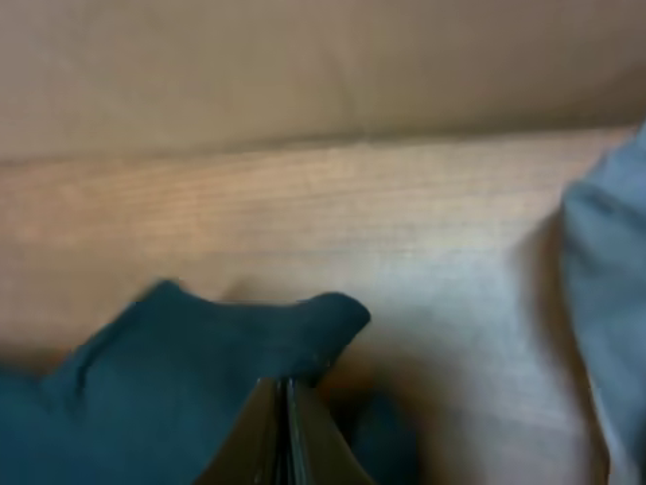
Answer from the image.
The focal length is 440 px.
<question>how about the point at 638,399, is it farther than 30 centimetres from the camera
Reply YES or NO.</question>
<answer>NO.</answer>
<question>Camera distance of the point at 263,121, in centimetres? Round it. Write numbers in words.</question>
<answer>Twenty-nine centimetres.</answer>
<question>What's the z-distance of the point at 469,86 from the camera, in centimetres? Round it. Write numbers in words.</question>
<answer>Twenty-four centimetres.</answer>
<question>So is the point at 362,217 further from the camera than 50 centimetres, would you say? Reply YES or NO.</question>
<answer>NO.</answer>
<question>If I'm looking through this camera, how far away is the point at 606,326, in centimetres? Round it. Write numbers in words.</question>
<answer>Seventeen centimetres.</answer>
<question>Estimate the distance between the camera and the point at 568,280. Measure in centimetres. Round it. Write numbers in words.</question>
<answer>Eighteen centimetres.</answer>
